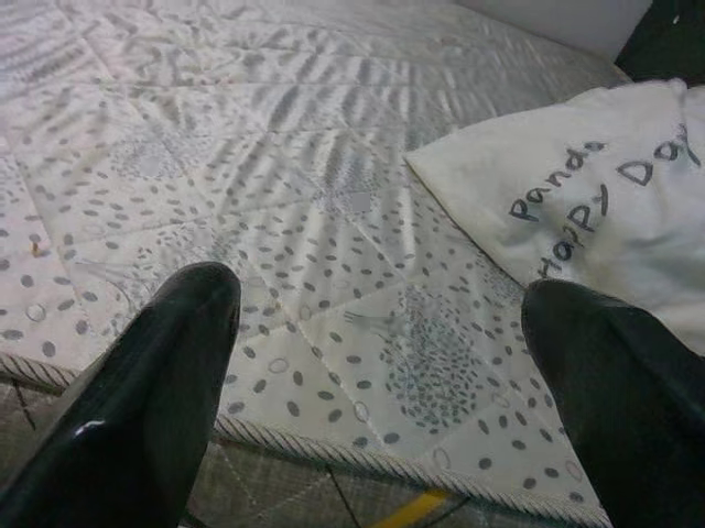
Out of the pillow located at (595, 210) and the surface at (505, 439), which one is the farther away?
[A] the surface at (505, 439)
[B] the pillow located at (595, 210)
B
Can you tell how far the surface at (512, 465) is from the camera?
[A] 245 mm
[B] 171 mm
A
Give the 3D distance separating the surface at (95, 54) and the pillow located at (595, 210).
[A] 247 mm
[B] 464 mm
B
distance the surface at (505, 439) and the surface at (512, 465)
15 mm
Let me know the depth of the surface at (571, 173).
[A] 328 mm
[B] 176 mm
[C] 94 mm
A
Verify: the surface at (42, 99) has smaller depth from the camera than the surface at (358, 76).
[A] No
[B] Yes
B
